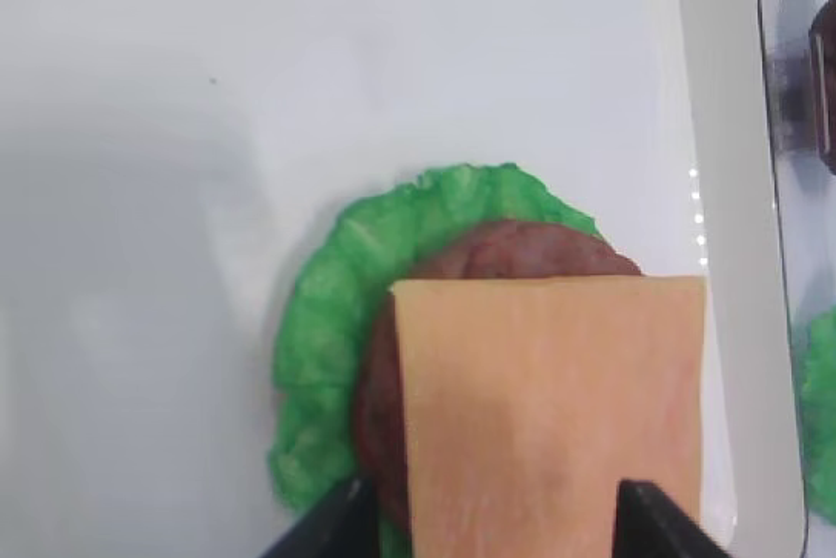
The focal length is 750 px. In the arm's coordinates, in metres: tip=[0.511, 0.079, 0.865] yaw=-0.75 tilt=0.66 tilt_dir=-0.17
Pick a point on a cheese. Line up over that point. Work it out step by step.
Cheese: at (550, 391)
Where the gripper would land: (359, 455)
Error right in the image ≈ 0.036 m
Error up in the image ≈ 0.014 m
Image right, in the arm's axes = (cos(yaw), sin(yaw)) = (cos(-0.75), sin(-0.75)) = (0.732, -0.682)
Image up, in the arm's axes = (-sin(yaw), cos(yaw)) = (0.682, 0.732)
Move = error right × image right + error up × image up = 0.036 × (0.732, -0.682) + 0.014 × (0.682, 0.732) = (0.036, -0.014) m
Target = tip + move = (0.511, 0.079) + (0.036, -0.014) = (0.547, 0.065) m
Distance to move = √(0.036² + (-0.014)²) = 0.039 m
Lined up already (within 0.02 m)? 0.039 ≥ 0.02, so no
